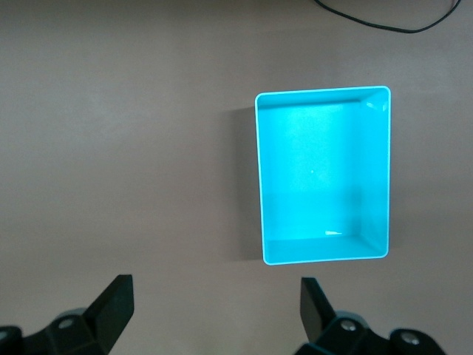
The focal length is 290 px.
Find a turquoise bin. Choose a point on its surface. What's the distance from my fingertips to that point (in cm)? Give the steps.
Where the fingertips would meet: at (219, 282), depth ≈ 16.4 cm
Turquoise bin: at (324, 138), depth ≈ 60.8 cm
Ahead = object depth − fingertip depth = 60.8 − 16.4 = 44.4 cm
Right of the fingertips ≈ 19.3 cm
Down from the fingertips ≈ -14.5 cm
Distance = √(ahead² + right² + down²) = √(44.4² + 19.3² + (-14.5)²) = 50.5 cm
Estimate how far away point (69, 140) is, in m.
0.613
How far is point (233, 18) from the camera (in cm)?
57.7
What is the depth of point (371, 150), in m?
0.569
